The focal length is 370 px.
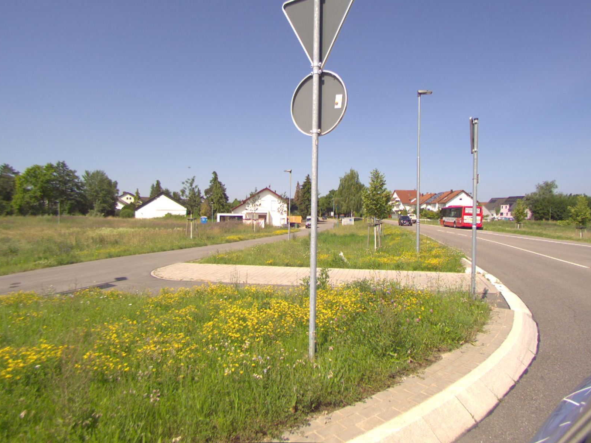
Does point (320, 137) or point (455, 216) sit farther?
point (455, 216)

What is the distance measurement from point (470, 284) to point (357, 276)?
275 cm

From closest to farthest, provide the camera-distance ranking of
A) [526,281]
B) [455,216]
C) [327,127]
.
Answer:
1. [327,127]
2. [526,281]
3. [455,216]

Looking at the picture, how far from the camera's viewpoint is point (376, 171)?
20.2 meters

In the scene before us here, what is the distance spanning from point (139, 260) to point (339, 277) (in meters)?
8.01

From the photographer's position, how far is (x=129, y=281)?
383 inches

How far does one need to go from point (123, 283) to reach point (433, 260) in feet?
30.1

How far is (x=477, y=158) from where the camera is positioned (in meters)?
6.14

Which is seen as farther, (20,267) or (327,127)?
(20,267)

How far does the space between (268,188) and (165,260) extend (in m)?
66.2

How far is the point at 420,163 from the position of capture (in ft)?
49.8

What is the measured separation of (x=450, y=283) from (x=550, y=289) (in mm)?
2110

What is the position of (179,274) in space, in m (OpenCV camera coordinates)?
(-3.42, 1.50, 10.70)

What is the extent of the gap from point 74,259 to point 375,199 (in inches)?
578

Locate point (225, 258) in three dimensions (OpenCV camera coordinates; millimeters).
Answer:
(-2478, 1264, 12946)

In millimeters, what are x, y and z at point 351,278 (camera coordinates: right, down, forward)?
(1470, 1454, 9793)

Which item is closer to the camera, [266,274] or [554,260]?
[266,274]

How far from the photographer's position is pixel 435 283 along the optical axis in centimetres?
907

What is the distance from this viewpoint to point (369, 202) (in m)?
20.1

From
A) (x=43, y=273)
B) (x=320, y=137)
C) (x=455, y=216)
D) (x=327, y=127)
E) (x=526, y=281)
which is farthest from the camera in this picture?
(x=455, y=216)

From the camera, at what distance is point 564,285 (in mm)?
9084

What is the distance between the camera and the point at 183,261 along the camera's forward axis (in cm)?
1298

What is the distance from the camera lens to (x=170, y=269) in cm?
1142
